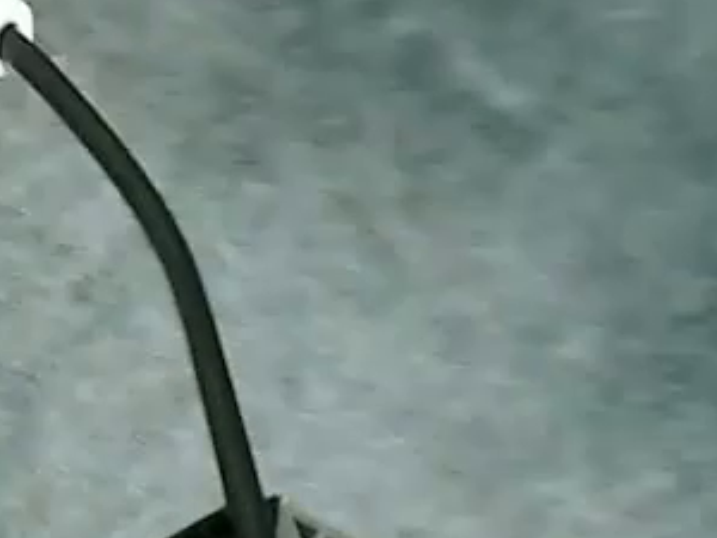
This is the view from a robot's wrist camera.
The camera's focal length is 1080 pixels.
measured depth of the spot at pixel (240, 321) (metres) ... 0.195
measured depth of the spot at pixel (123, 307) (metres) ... 0.194
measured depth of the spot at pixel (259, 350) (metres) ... 0.197
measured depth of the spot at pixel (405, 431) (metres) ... 0.203
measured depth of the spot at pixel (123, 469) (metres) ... 0.206
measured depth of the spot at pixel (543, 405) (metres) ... 0.201
